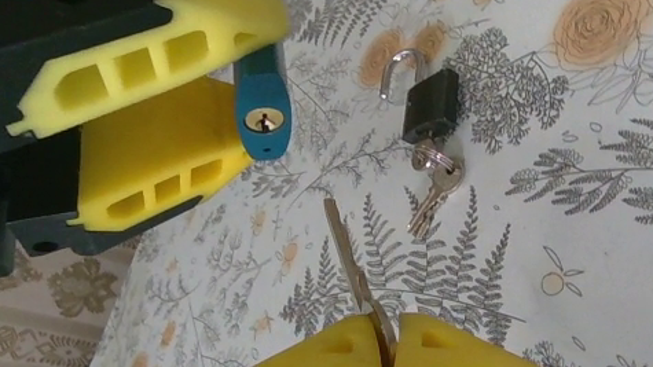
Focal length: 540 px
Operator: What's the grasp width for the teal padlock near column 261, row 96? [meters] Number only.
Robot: 0.014
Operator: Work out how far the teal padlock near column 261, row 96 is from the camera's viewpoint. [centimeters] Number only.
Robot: 13.8
